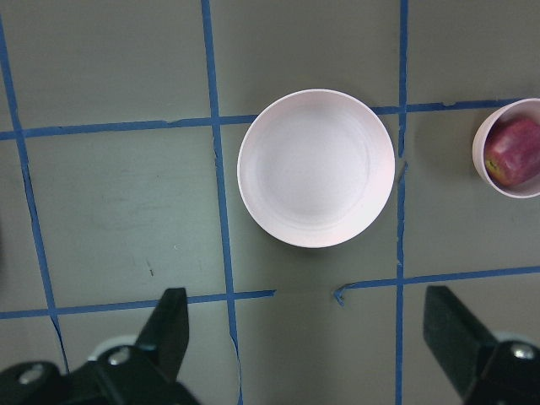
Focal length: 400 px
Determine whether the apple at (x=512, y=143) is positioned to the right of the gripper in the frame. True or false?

True.

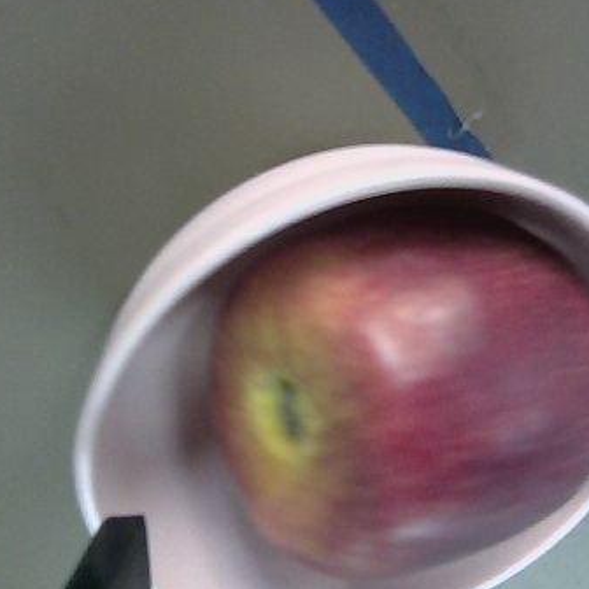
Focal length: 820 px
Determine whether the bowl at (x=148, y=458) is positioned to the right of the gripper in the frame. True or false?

False.

